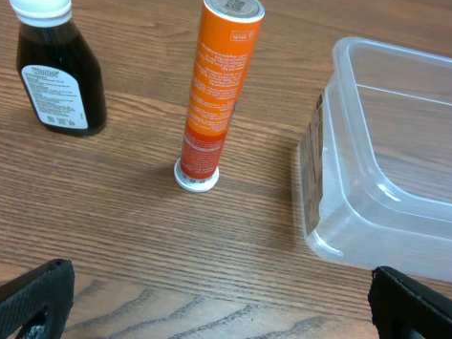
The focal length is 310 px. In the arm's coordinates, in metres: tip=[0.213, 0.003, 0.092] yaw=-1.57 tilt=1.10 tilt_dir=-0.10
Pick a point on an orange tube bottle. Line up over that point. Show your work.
Orange tube bottle: at (233, 13)
Spot straight below the gripper: (183, 331)
Error right in the image ≈ 0.000 m
Error up in the image ≈ 0.099 m
Image right, in the arm's axes = (cos(yaw), sin(yaw)) = (cos(-1.57), sin(-1.57)) = (0.001, -1.000)
Image up, in the arm's axes = (-sin(yaw), cos(yaw)) = (1.000, 0.001)
Move = error right * image right + error up * image up = 0.000 * (0.001, -1.000) + 0.099 * (1.000, 0.001) = (0.099, 0.000) m
New position = tip + move = (0.213, 0.003) + (0.099, 0.000) = (0.312, 0.003) m
Length of the move = sqrt(0.099^2 + 0.000^2) = 0.099 m
Lined up before moving (within 0.02 m)? 0.099 >= 0.02, so no
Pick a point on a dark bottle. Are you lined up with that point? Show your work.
Dark bottle: at (57, 65)
Spot straight below the gripper: (183, 331)
Error right in the image ≈ -0.093 m
Error up in the image ≈ 0.132 m
Image right, in the arm's axes = (cos(yaw), sin(yaw)) = (cos(-1.57), sin(-1.57)) = (0.001, -1.000)
Image up, in the arm's axes = (-sin(yaw), cos(yaw)) = (1.000, 0.001)
Move = error right * image right + error up * image up = -0.093 * (0.001, -1.000) + 0.132 * (1.000, 0.001) = (0.132, 0.093) m
New position = tip + move = (0.213, 0.003) + (0.132, 0.093) = (0.345, 0.096) m
Length of the move = sqrt(0.132^2 + 0.093^2) = 0.161 m
Lined up (within 0.02 m)? 0.161 >= 0.02, so no
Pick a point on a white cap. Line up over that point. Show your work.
White cap: at (42, 10)
Spot straight below the gripper: (183, 331)
Error right in the image ≈ -0.095 m
Error up in the image ≈ 0.134 m
Image right, in the arm's axes = (cos(yaw), sin(yaw)) = (cos(-1.57), sin(-1.57)) = (0.001, -1.000)
Image up, in the arm's axes = (-sin(yaw), cos(yaw)) = (1.000, 0.001)
Move = error right * image right + error up * image up = -0.095 * (0.001, -1.000) + 0.134 * (1.000, 0.001) = (0.134, 0.095) m
New position = tip + move = (0.213, 0.003) + (0.134, 0.095) = (0.347, 0.098) m
Length of the move = sqrt(0.134^2 + 0.095^2) = 0.164 m
Lined up before moving (within 0.02 m)? 0.164 >= 0.02, so no
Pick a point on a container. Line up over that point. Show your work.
Container: at (412, 153)
Spot straight below the gripper: (183, 331)
Error right in the image ≈ 0.213 m
Error up in the image ≈ 0.163 m
Image right, in the arm's axes = (cos(yaw), sin(yaw)) = (cos(-1.57), sin(-1.57)) = (0.001, -1.000)
Image up, in the arm's axes = (-sin(yaw), cos(yaw)) = (1.000, 0.001)
Move = error right * image right + error up * image up = 0.213 * (0.001, -1.000) + 0.163 * (1.000, 0.001) = (0.163, -0.213) m
New position = tip + move = (0.213, 0.003) + (0.163, -0.213) = (0.376, -0.210) m
Length of the move = sqrt(0.163^2 + (-0.213)^2) = 0.268 m
Lined up before moving (within 0.02 m)? 0.268 >= 0.02, so no
